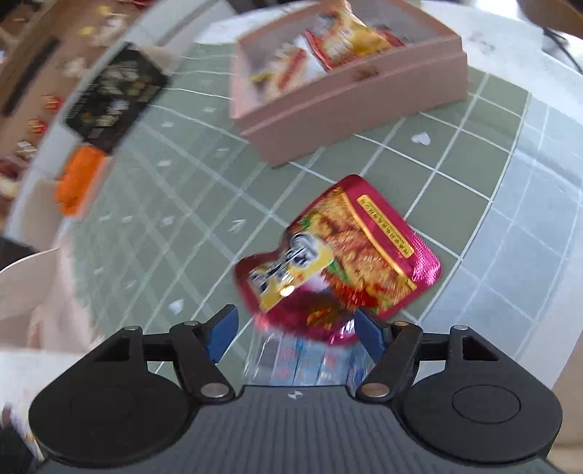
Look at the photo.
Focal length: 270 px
Is the spot at 454,282 in excess of 23 cm from the lens?
[a] No
[b] Yes
[a] No
Tell me the distance between the camera and the spot at 401,43.
[a] 35.0 cm
[b] 20.2 cm
[b] 20.2 cm
depth check: the spot at 456,195 beyond the spot at 486,287?
[a] No
[b] Yes
[b] Yes
Which is closest to the camera between the spot at 478,57 and the spot at 115,318?
[a] the spot at 478,57
[b] the spot at 115,318
[a] the spot at 478,57
Looking at this photo, what's the depth of the spot at 245,34?
[a] 51.4 cm
[b] 27.4 cm
[b] 27.4 cm
